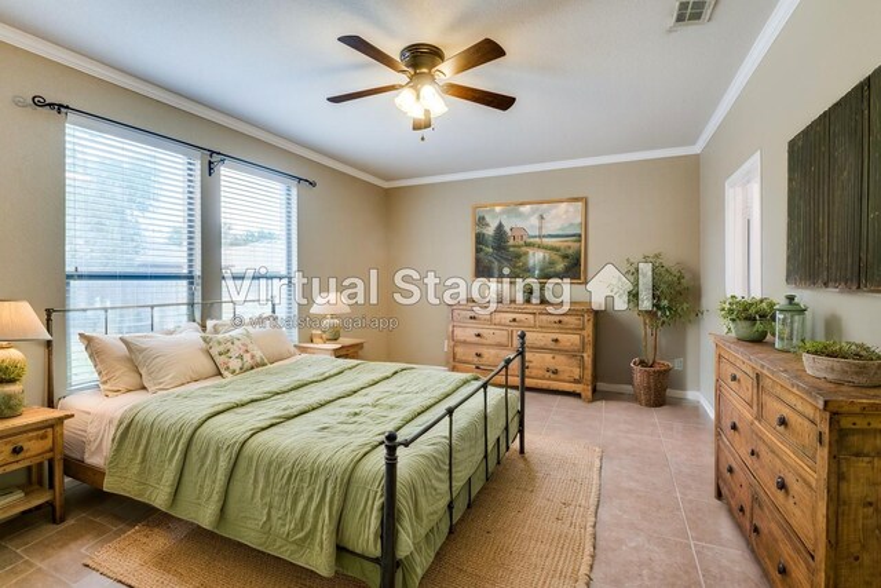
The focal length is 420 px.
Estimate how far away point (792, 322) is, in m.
1.842
